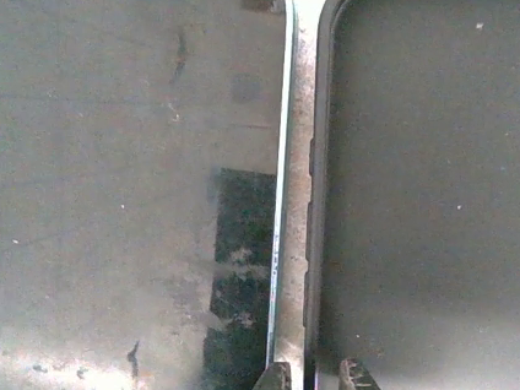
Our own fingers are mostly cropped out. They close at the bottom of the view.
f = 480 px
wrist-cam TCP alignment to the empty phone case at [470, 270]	3.1 cm right, 1.9 cm up.
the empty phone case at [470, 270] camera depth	9.8 cm.
